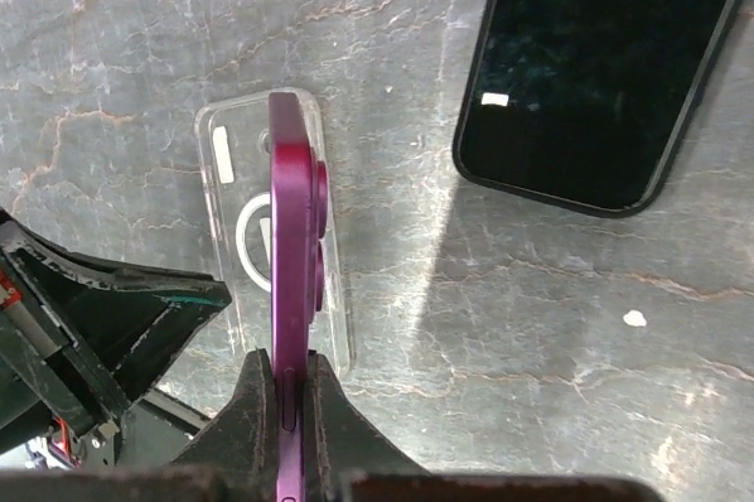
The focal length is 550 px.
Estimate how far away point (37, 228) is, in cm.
42.2
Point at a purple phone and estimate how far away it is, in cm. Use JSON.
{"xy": [293, 250], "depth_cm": 10.3}
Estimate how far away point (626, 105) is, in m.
0.181
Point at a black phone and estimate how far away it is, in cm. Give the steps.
Position in the image: (594, 99)
Edges: (473, 57), (689, 113)
Span in pixels = sqrt((689 - 473)**2 + (113 - 57)**2) = 223 px
True span ~ 7.4 cm
Distance = focal length * true span / span in pixels = 550 * 7.4 / 223 = 18.3 cm
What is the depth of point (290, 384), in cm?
11.6
